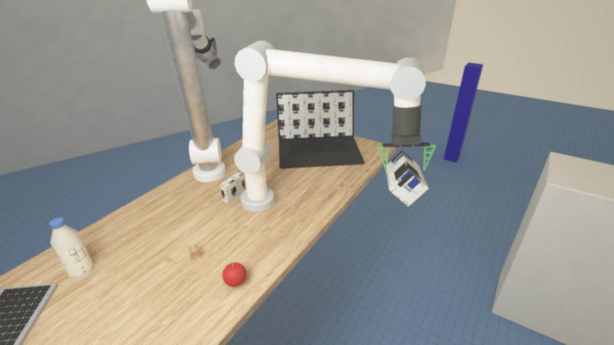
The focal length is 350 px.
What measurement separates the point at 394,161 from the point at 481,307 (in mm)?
1208

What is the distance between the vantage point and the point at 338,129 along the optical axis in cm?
160.0

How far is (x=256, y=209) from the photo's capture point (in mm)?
1162

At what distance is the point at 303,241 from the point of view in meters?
1.048

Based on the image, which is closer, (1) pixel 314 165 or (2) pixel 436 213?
(1) pixel 314 165

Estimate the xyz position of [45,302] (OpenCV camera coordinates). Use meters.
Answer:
(-0.648, 0.322, 0.863)

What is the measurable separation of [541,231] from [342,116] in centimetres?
96.1

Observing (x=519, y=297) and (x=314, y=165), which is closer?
(x=314, y=165)

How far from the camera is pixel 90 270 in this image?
3.121ft

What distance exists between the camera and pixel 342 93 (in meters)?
1.556

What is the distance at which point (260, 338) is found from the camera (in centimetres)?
166.4

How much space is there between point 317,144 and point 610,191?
3.705 feet

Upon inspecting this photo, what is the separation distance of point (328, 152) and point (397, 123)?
22.82 inches

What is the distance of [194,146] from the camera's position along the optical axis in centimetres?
127.6

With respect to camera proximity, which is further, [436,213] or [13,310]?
[436,213]

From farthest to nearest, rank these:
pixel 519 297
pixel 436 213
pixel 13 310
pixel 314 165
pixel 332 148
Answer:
1. pixel 436 213
2. pixel 519 297
3. pixel 332 148
4. pixel 314 165
5. pixel 13 310

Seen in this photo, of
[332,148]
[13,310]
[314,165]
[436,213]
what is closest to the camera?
[13,310]

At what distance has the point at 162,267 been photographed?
0.969m

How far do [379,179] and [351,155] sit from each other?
4.656ft

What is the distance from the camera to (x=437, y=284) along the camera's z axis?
6.310ft

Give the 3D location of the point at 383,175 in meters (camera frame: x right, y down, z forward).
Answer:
(0.630, 0.025, 2.871)

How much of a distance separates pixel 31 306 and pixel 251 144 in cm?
68.1

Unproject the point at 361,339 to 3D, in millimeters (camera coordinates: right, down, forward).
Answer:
(258, 795, 1653)
